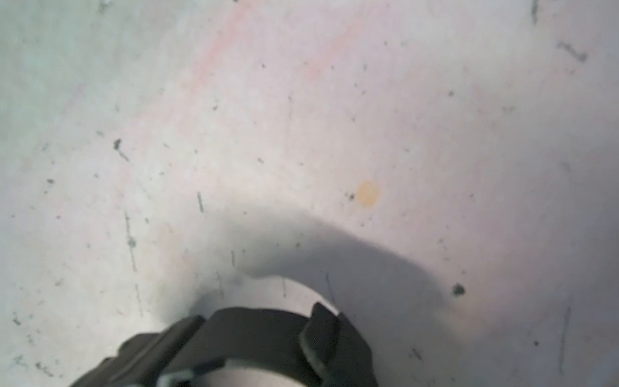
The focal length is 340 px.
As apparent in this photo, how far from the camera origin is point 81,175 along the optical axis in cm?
11.5

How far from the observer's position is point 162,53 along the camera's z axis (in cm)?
10.3

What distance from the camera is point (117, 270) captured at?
114mm

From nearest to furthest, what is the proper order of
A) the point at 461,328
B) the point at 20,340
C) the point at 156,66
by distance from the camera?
1. the point at 461,328
2. the point at 156,66
3. the point at 20,340

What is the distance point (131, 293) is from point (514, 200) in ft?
0.37

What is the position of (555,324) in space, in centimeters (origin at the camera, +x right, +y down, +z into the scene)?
(6.1, 3.0, 7.3)

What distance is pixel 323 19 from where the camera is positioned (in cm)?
8.7

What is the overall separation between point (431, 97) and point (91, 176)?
10.1 centimetres

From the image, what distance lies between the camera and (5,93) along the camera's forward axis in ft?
0.40

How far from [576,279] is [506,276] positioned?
0.053ft

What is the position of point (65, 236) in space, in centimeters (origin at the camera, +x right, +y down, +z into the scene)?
(-7.4, 1.4, 11.9)

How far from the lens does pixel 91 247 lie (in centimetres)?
11.6

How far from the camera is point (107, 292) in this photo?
4.58 inches

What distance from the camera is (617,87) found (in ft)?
0.22

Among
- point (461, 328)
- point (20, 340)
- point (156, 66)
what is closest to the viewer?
point (461, 328)

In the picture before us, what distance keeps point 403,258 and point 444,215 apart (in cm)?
1.5

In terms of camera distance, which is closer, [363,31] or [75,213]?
[363,31]

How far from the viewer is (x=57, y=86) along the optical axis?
0.12 m

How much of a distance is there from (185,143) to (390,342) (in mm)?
76

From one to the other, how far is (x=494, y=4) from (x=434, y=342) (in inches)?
3.04

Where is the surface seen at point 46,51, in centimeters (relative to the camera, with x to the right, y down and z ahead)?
(-7.2, -3.6, 11.5)

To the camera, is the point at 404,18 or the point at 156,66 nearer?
the point at 404,18

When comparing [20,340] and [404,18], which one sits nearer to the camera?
[404,18]
